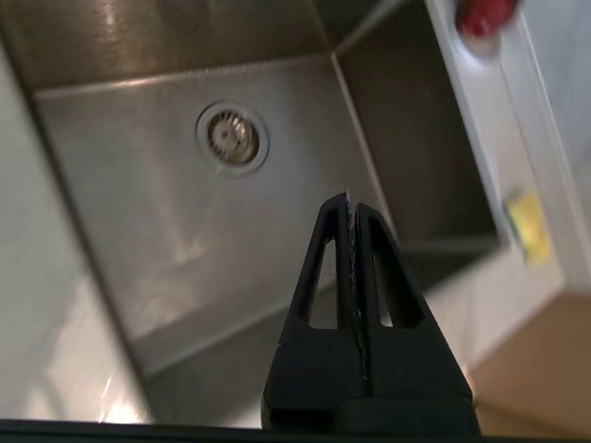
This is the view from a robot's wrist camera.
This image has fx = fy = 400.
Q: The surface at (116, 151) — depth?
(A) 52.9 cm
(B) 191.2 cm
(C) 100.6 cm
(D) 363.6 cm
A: A
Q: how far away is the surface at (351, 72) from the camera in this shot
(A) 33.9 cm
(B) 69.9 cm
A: B
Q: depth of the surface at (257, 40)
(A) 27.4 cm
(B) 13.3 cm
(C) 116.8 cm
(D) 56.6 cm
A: D
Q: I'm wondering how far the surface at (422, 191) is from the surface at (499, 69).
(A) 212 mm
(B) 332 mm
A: A
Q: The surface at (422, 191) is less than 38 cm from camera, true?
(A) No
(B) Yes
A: A
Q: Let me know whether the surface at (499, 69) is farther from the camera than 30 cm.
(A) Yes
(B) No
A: A
